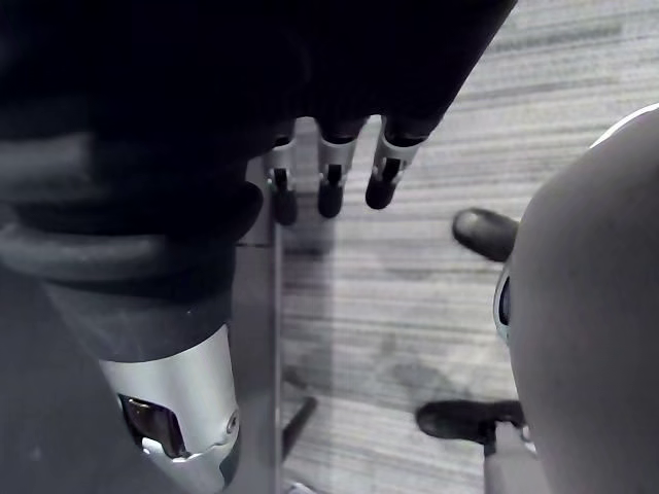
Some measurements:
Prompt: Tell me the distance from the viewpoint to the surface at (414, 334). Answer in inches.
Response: 22.8

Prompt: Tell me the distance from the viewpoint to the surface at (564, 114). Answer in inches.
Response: 18.8

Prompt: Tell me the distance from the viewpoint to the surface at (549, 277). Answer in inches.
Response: 6.3

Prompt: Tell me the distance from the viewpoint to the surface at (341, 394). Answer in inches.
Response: 25.2

